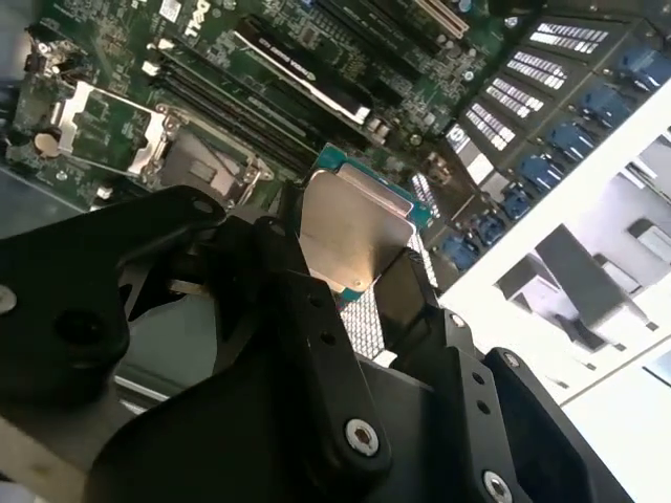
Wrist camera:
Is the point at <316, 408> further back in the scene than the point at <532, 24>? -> no
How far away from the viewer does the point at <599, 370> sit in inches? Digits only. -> 19.4
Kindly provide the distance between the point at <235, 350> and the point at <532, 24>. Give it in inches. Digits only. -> 11.8
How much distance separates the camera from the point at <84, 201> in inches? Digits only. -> 14.4
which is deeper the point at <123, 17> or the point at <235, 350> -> point at <123, 17>
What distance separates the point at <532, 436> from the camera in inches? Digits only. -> 3.7
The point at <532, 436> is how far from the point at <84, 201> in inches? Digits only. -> 15.4
